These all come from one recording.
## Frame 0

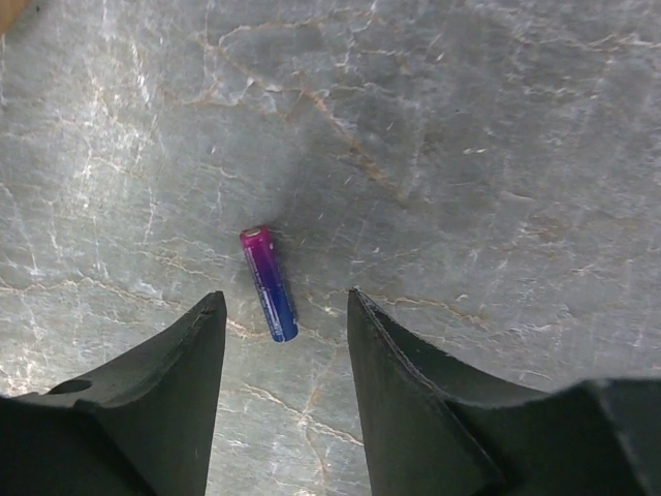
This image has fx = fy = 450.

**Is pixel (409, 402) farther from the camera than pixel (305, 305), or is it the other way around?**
Comparing how far pixel (409, 402) and pixel (305, 305) are from the camera, the farther is pixel (305, 305).

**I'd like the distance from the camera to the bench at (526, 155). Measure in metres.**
The bench at (526, 155) appears at a camera distance of 0.16 metres.

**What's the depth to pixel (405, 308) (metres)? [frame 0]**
The camera is separated from pixel (405, 308) by 0.18 metres.

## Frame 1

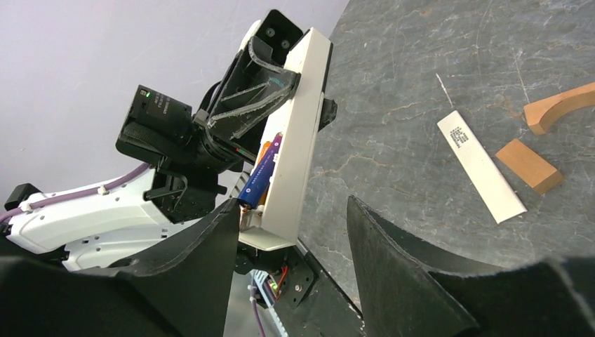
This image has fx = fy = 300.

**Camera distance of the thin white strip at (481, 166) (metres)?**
The picture puts the thin white strip at (481, 166) at a depth of 0.34 metres.

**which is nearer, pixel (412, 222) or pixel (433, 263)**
The nearer to the camera, of pixel (412, 222) and pixel (433, 263), is pixel (433, 263).

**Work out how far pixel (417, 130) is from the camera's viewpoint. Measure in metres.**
From the lens, pixel (417, 130) is about 0.43 metres away.

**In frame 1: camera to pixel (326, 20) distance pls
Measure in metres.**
The picture puts pixel (326, 20) at a depth of 0.74 metres.

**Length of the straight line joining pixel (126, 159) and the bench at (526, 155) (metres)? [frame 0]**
The estimated distance from the bench at (526, 155) to pixel (126, 159) is 0.14 metres.

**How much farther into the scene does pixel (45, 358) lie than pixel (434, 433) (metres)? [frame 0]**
Along the depth axis, pixel (45, 358) lies beyond pixel (434, 433) by 0.11 metres.

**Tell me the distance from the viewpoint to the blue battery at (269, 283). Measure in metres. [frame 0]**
The camera is separated from the blue battery at (269, 283) by 0.16 metres.

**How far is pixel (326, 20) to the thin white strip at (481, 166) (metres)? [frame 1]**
The straight-line distance between pixel (326, 20) and the thin white strip at (481, 166) is 0.55 metres.

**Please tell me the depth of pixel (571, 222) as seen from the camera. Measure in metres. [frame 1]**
Pixel (571, 222) sits 0.27 metres from the camera.

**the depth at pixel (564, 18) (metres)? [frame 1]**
Judging by eye, pixel (564, 18) is 0.33 metres from the camera.

